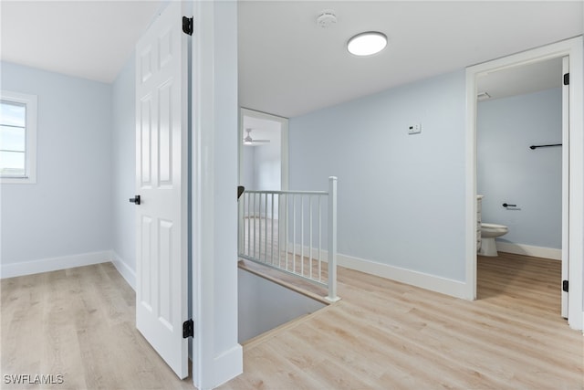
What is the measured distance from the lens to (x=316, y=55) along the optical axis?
2.22 metres

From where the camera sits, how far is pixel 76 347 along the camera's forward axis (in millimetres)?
1631

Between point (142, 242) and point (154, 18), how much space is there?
1732 mm

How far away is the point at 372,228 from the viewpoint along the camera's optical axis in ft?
10.4

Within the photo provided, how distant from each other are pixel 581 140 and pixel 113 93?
469 cm

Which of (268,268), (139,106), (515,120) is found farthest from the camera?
(515,120)

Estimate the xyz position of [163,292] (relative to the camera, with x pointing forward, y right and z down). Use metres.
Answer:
(1.52, -0.74, 0.56)

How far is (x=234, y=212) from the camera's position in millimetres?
1413

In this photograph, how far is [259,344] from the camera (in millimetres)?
1702

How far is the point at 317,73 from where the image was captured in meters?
2.58

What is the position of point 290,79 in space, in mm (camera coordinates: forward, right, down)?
(2746, -14, -1199)

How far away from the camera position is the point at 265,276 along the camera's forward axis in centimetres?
300

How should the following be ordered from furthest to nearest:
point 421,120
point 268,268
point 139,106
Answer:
point 268,268
point 421,120
point 139,106

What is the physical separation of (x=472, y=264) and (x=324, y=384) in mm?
1830

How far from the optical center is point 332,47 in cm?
208

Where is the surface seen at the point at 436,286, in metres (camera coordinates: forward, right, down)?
(2.61, 1.43, 0.90)

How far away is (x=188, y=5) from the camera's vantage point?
146 cm

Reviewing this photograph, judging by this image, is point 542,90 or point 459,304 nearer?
point 459,304

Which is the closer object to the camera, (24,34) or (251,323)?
(24,34)

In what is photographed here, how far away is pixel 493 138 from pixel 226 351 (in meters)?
4.74

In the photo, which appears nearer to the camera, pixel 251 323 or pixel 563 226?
pixel 563 226

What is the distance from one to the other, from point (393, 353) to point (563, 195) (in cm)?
178

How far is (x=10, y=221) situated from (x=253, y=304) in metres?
2.81
